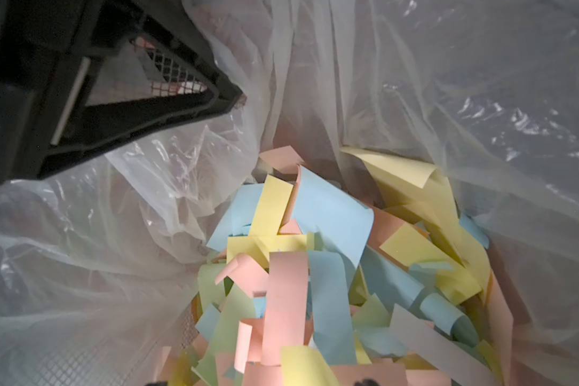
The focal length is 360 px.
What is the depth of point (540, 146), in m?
0.11
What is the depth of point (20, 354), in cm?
12.9
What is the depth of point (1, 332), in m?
0.12
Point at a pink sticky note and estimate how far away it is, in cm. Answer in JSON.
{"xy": [284, 335], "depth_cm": 16.6}
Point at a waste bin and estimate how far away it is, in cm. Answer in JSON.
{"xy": [515, 65], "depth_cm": 10.1}
